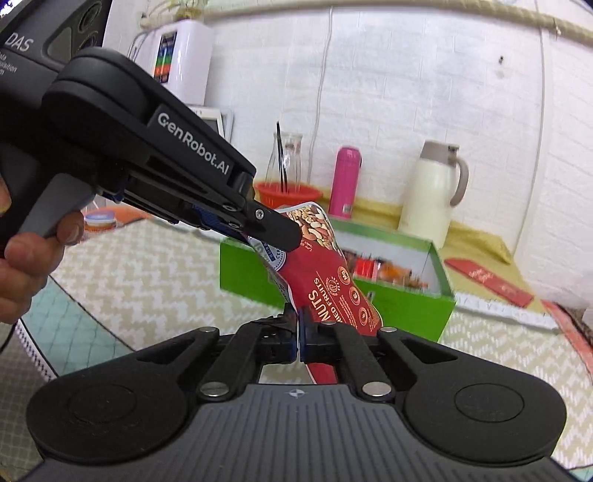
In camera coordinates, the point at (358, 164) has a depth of 27.2 inches.
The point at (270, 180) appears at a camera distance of 28.7 inches.
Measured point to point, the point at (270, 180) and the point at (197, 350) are 27.0 inches apart.
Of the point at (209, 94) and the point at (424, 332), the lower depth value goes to the point at (424, 332).
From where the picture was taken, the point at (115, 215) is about 29.1 inches away.
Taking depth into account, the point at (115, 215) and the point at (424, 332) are 34.4 inches apart.
